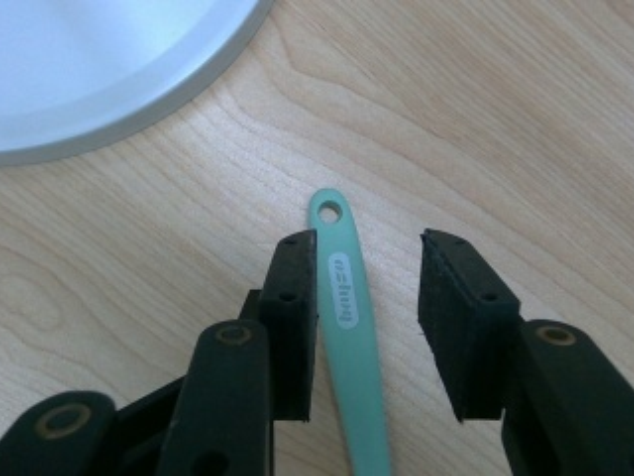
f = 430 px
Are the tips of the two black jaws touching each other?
No, they are apart.
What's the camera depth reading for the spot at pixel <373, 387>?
5.6in
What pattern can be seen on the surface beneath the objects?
It has a pale wood-grain pattern with wavy lines.
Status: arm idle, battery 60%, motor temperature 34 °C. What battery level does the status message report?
60%
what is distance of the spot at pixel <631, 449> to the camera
1.8in
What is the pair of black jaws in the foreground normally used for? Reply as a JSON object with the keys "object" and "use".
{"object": "black jaws", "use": "gripping and holding objects"}
